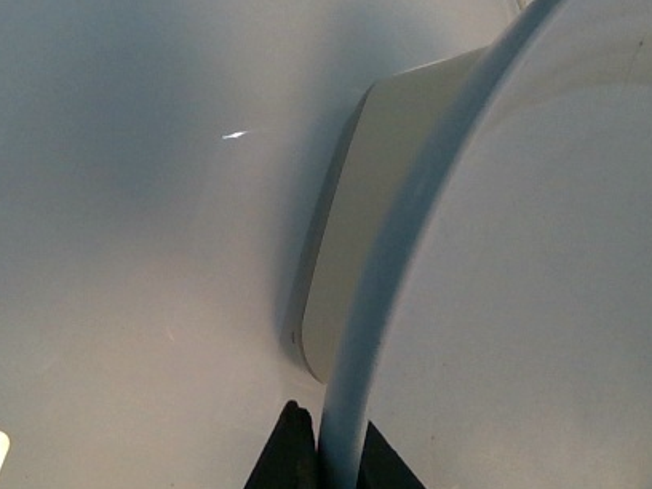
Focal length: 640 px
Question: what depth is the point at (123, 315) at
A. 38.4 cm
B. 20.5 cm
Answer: A

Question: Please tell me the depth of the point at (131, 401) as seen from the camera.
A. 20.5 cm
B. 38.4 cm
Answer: B

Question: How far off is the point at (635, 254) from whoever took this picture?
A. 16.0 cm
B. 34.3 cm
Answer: A

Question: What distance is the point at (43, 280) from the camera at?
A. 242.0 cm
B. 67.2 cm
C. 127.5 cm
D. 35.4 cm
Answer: D

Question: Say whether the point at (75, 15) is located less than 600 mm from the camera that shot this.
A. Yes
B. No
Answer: A

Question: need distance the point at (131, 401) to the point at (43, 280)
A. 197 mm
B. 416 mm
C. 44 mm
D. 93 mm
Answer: D

